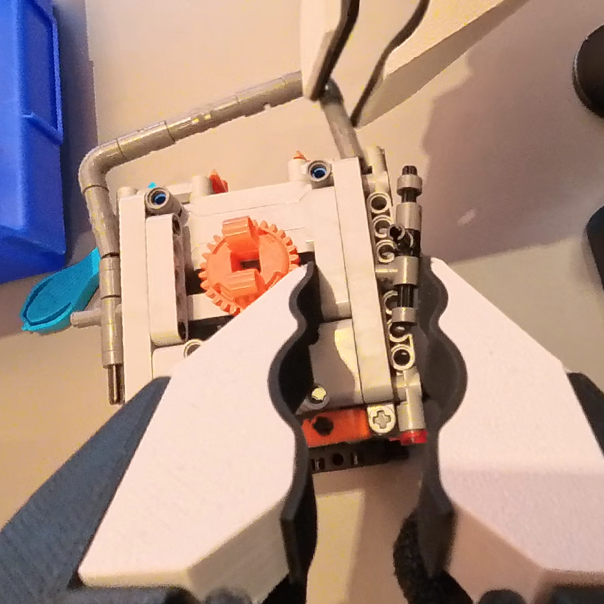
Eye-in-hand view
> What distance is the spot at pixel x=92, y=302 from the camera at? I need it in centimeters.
28.7 centimeters
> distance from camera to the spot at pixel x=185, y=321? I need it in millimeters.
156 millimeters
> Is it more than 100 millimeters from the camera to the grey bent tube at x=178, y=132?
yes
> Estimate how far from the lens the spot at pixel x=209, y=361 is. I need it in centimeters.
9.9 centimeters
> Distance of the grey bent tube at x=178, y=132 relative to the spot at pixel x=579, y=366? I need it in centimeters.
18.5 centimeters
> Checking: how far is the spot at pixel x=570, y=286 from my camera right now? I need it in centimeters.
22.6 centimeters
